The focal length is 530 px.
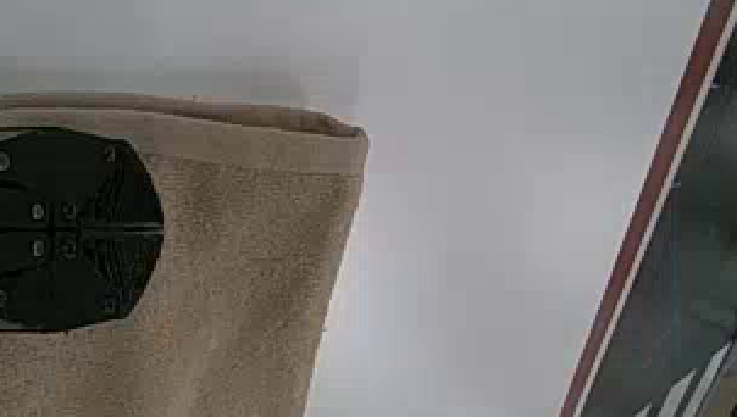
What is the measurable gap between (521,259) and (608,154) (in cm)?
12.2

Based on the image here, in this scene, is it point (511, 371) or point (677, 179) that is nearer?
point (511, 371)

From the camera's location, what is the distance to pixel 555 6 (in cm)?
35.6

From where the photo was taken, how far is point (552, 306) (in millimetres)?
510

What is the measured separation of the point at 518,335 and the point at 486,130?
0.222m

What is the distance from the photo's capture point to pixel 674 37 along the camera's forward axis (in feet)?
1.501

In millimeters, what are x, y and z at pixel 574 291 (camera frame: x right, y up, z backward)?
(202, -82, -526)

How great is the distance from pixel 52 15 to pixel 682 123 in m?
2.961

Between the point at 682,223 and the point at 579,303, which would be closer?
the point at 579,303

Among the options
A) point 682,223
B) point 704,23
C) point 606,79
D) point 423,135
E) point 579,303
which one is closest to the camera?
point 423,135

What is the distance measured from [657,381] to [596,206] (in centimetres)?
474.4

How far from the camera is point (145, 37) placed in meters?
0.216

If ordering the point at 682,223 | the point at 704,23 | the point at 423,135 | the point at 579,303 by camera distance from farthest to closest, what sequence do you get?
1. the point at 682,223
2. the point at 704,23
3. the point at 579,303
4. the point at 423,135

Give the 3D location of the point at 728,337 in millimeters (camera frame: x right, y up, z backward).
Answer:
(3759, -1361, -5644)

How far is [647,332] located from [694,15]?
3.763m

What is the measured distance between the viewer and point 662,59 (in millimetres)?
461

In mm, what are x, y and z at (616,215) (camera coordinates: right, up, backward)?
(237, -8, -520)

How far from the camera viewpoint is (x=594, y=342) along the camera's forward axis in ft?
10.105

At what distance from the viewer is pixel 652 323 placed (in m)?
3.668

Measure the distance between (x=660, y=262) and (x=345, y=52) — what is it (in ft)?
11.453

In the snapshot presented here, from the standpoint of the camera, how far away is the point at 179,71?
228 millimetres

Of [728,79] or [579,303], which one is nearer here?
[579,303]

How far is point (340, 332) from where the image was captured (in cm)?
34.4
